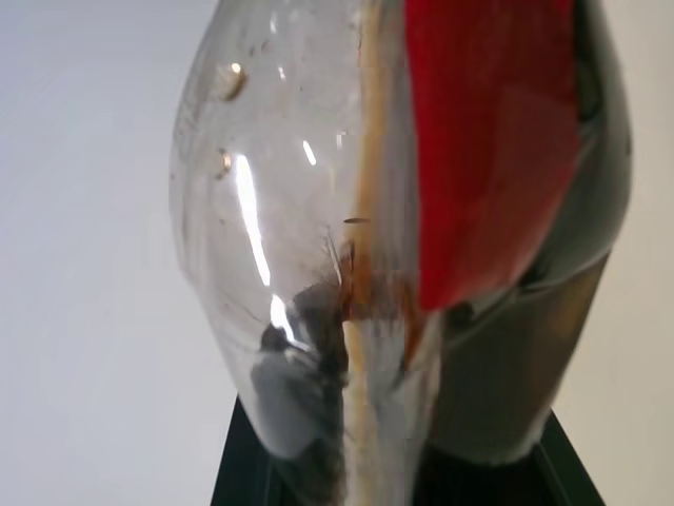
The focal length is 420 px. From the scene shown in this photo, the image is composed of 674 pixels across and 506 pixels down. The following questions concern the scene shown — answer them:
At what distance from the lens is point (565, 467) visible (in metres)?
0.063

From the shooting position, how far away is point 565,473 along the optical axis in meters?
0.062

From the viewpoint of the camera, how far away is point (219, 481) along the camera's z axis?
60 mm
